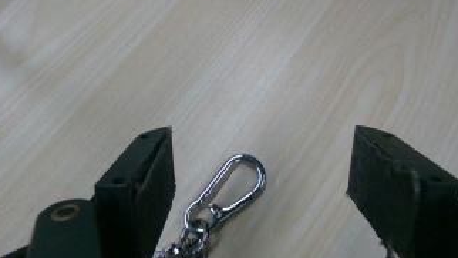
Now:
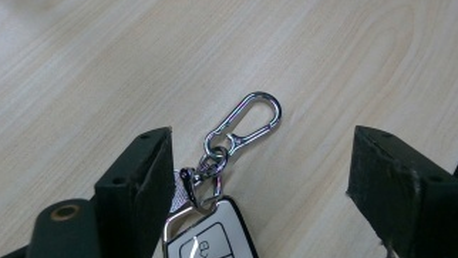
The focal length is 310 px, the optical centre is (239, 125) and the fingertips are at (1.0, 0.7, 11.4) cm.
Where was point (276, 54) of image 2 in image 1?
[259, 108]
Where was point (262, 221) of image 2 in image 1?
out of view
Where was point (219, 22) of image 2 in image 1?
[198, 72]
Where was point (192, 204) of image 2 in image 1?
out of view
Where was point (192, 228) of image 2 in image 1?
out of view
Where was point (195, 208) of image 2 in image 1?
out of view
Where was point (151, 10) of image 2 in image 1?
[126, 62]
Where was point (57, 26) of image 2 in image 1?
[29, 83]
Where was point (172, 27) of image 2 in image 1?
[149, 81]
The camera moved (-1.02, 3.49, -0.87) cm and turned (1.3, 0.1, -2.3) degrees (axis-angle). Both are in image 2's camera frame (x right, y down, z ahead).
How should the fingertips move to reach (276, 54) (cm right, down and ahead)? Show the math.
Same point in image 1: (259, 108)
Lens distortion: small
Without the rotation = (259, 108) rotated by (-1.3, -0.1, 2.3) degrees = (259, 116)
Disparity in y = 116 − 54 = 62 px
Pixels from centre = 116 − 125 = -9 px
Depth = (focal length × move down − pixels from centre × move ahead) ÷ disparity = (310 × 3.49 − (-9) × (-0.87)) ÷ 62 = (1081.9 − 7.83) ÷ 62 = 1074.07 ÷ 62 = 17.3 cm
Right of the camera = (x − centre x) × depth ÷ focal length = (276 − 239) × 17.3 ÷ 310 = 2.1 cm
Down from the camera = (y − centre y) × depth ÷ focal length = (54 − 125) × 17.3 ÷ 310 = -4.0 cm
Offset = (right, down, depth) − fingertips = (2.1, -4.0, 17.3) − (1.0, 0.7, 11.4) = (1.1, -4.7, 5.9) cm
Between the fingers? no
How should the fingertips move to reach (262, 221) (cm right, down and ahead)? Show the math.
Same point in image 1: out of view, so can't triangulate
Estimated depth ≈ 14.0 cm
Right of the camera = (x − centre x) × depth ÷ focal length = (262 − 239) × 14.0 ÷ 310 = 1.0 cm
Down from the camera = (y − centre y) × depth ÷ focal length = (221 − 125) × 14.0 ÷ 310 = 4.3 cm
Offset = (right, down, depth) − fingertips = (1.0, 4.3, 14.0) − (1.0, 0.7, 11.4) = (0.0, 3.6, 2.6) cm
Between the fingers? no
